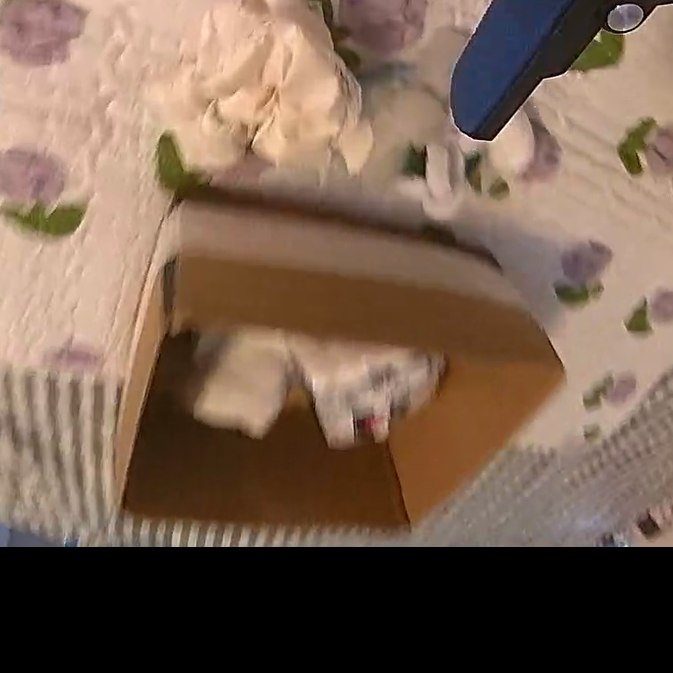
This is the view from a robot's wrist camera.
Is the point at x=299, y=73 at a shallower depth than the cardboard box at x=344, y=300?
Yep

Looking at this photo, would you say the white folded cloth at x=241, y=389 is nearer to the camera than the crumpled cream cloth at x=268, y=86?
Nope

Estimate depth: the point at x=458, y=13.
About 0.251 m

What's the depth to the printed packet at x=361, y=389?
About 0.296 m

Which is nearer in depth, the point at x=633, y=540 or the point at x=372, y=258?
The point at x=372, y=258

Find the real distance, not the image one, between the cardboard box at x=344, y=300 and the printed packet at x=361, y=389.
About 0.069 m

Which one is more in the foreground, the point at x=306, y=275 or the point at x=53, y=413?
The point at x=306, y=275

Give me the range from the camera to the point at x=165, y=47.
About 0.238 m

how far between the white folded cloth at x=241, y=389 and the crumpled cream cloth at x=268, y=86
About 0.178 m

